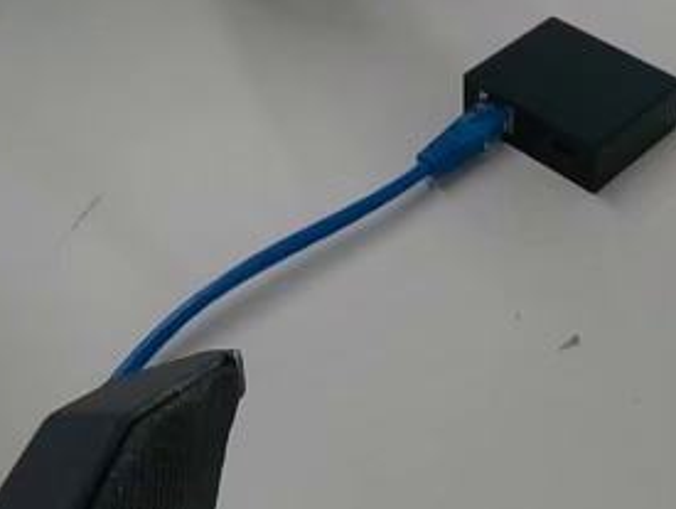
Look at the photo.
Which sits in front relative to the camera, the box seen at x=581, y=102 or point x=70, y=406?
=> point x=70, y=406
Estimate, in the real 3D scene, the distance from the box seen at x=581, y=102 to point x=546, y=109.
=> 1 cm
Is point x=650, y=453 more remote from the camera than point x=306, y=106?
=> no
camera to point x=185, y=421 distance pls
=> 9 cm
Give the 3D distance separating point x=650, y=453 and point x=185, y=421.
=> 17 cm
